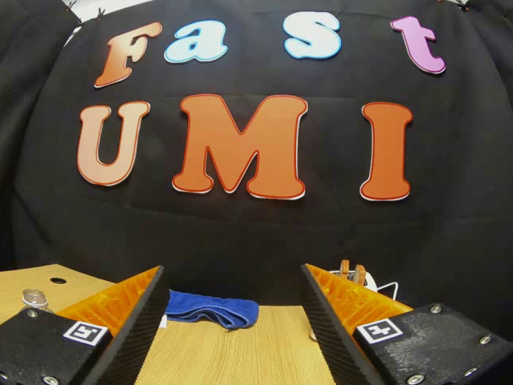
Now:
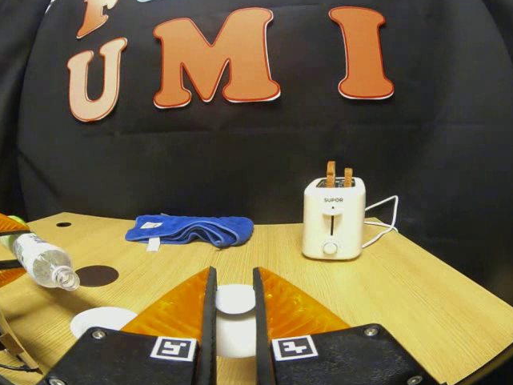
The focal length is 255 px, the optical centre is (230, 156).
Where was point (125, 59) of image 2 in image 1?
[145, 126]
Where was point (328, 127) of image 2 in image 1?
[344, 227]
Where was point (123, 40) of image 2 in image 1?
[146, 105]
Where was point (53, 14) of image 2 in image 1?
[72, 49]
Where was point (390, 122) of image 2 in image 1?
[401, 220]
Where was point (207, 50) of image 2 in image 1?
[236, 138]
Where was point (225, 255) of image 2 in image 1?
[235, 338]
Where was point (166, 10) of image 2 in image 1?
[196, 78]
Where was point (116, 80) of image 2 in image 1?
[133, 148]
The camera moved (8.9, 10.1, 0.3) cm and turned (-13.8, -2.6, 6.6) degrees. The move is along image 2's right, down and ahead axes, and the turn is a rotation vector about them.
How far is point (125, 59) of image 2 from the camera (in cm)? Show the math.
In image 1: (145, 126)
Lens distortion: too large to triangulate
Depth ≈ 73.0 cm
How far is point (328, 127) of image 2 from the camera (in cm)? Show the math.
In image 1: (344, 227)
Lens distortion: too large to triangulate
Depth ≈ 58.8 cm
